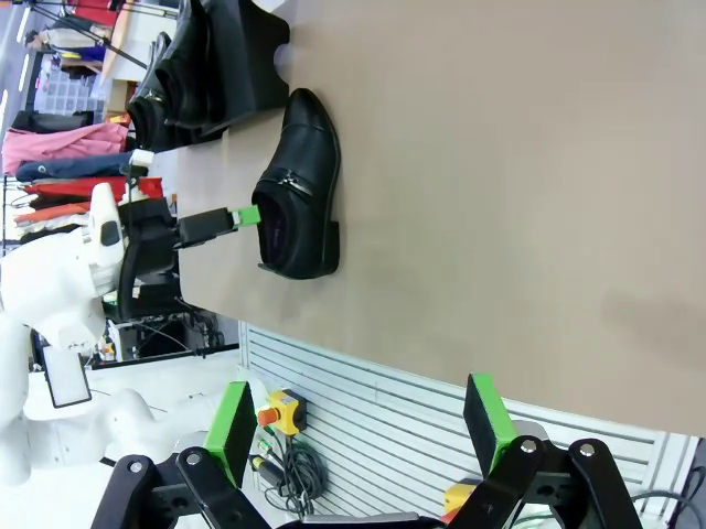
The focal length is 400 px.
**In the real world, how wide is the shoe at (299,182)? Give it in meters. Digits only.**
0.103

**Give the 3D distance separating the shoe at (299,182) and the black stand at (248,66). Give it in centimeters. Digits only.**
22.8

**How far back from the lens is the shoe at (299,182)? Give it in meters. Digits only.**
0.495

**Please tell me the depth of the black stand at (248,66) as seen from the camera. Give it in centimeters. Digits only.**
54.3

